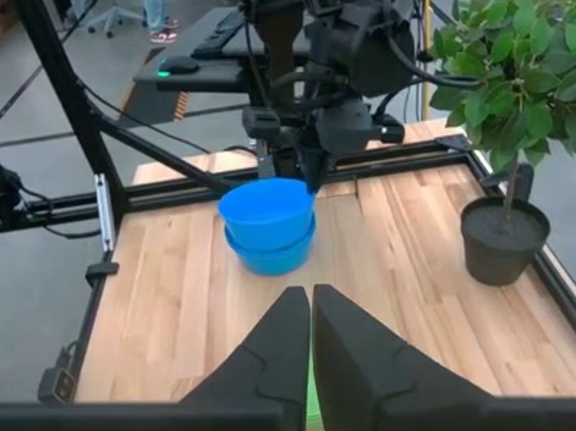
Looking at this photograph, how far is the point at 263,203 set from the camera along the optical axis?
2.113ft

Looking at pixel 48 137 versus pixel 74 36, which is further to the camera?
pixel 74 36

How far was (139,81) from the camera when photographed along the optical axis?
1378mm

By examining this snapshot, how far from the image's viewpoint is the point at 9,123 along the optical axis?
323.5cm

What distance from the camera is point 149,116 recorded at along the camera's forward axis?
3068 mm

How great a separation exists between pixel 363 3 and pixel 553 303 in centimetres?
52.8

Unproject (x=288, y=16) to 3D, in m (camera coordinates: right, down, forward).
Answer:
(-0.001, -0.287, 0.683)

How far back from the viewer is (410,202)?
0.904 m

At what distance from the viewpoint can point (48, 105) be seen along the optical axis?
3377mm

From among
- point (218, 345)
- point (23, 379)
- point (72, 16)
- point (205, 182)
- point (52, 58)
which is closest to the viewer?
point (218, 345)

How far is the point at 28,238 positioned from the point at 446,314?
219.8 cm

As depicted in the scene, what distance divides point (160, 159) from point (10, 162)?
2.433 m

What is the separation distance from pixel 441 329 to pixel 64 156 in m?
2.698

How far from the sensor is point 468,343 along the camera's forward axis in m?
0.664

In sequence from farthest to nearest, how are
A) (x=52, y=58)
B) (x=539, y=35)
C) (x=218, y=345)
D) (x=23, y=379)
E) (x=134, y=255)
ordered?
(x=23, y=379) > (x=134, y=255) > (x=52, y=58) > (x=218, y=345) > (x=539, y=35)

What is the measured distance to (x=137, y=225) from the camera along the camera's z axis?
0.948 metres

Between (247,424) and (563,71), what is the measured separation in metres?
0.516

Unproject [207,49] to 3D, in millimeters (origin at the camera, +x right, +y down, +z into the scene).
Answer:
(-240, -488, 1380)

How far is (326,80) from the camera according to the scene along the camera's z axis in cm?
47.1

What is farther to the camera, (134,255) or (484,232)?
(134,255)

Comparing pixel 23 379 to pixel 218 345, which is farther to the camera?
pixel 23 379

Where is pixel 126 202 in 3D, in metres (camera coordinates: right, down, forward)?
(-0.345, -0.027, 0.985)

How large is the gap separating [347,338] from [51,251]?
2.396m
